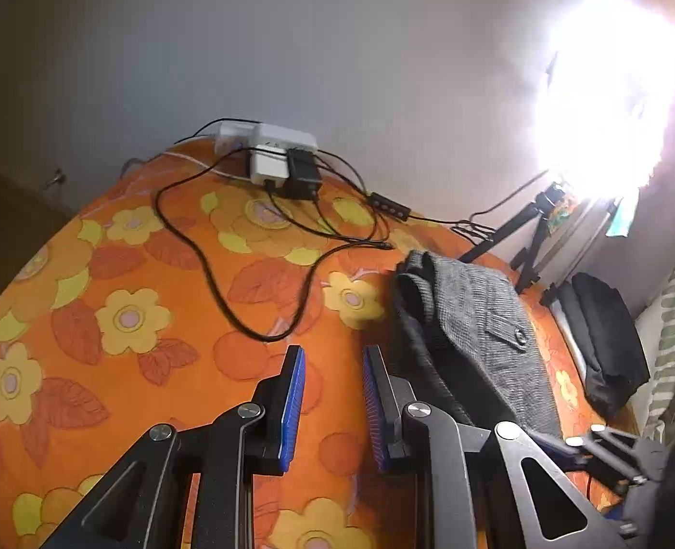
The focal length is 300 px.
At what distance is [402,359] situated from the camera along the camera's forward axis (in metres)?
0.246

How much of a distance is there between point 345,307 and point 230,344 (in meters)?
0.119

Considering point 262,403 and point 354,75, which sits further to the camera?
point 354,75

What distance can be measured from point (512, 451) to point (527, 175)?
0.545 m

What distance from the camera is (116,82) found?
1.213 ft

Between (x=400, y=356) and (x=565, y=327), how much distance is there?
1.468ft

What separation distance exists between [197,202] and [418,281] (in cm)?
27.0

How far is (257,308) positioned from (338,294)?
87 millimetres

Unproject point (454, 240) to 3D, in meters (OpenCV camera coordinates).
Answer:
(0.219, -0.063, 0.517)

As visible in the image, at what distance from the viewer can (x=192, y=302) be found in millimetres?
229

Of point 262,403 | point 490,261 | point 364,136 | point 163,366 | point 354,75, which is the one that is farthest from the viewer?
point 490,261

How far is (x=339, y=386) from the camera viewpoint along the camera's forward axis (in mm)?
224

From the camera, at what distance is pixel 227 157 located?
402 millimetres

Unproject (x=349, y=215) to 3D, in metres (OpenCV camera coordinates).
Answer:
(0.017, -0.086, 0.424)

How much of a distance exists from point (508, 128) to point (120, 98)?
73.9cm

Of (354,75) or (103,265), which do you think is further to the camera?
(354,75)

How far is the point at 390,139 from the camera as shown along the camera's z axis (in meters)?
0.446

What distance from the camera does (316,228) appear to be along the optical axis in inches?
14.48

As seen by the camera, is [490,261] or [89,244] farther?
[490,261]

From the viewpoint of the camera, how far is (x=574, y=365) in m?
0.397

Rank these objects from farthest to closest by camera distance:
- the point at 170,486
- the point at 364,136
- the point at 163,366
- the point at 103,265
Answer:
the point at 364,136
the point at 103,265
the point at 163,366
the point at 170,486

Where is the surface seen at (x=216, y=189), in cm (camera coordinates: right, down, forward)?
(-15.9, -11.3, 35.5)

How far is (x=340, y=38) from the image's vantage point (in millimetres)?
339
